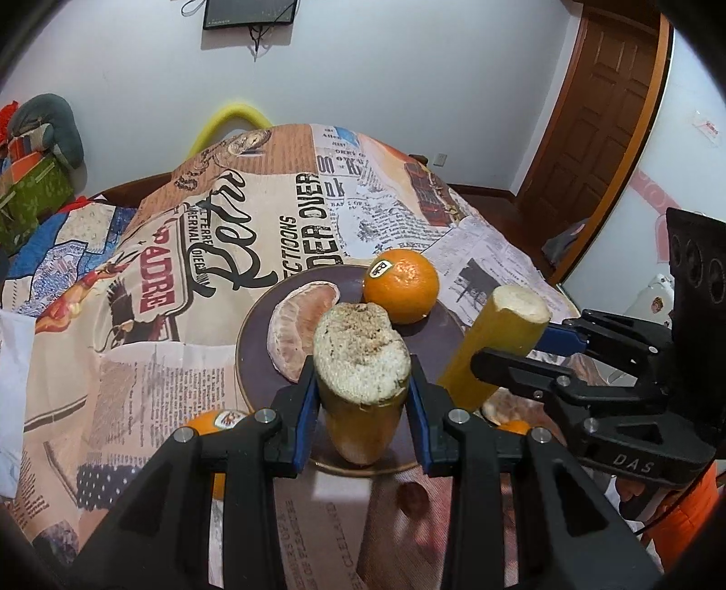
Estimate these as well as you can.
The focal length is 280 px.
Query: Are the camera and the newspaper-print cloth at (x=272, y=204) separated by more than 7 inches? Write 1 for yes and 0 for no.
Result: 1
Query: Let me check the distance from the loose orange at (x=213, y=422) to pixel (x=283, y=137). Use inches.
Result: 21.3
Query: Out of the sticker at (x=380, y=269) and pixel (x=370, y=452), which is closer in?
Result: pixel (x=370, y=452)
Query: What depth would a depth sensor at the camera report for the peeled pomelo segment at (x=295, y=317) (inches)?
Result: 8.4
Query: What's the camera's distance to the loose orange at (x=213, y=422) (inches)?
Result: 4.7
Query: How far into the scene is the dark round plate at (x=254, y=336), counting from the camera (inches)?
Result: 8.0
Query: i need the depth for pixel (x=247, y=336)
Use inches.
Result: 7.9
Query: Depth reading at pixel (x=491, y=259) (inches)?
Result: 14.8
